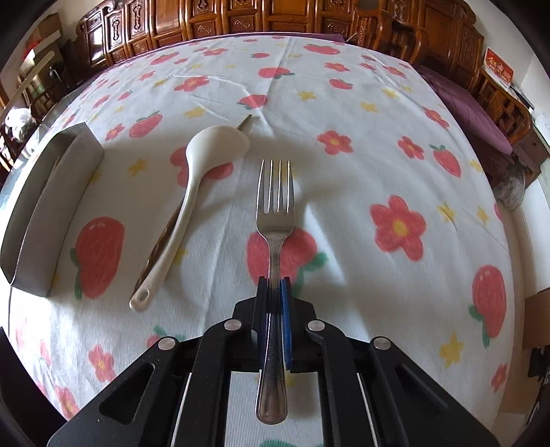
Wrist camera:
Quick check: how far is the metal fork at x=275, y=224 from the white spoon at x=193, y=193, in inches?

2.7 inches

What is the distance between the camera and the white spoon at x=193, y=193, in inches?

5.9 inches

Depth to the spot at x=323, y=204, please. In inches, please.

6.1 inches

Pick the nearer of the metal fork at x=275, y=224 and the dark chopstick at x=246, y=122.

The metal fork

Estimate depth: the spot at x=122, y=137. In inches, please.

8.1 inches

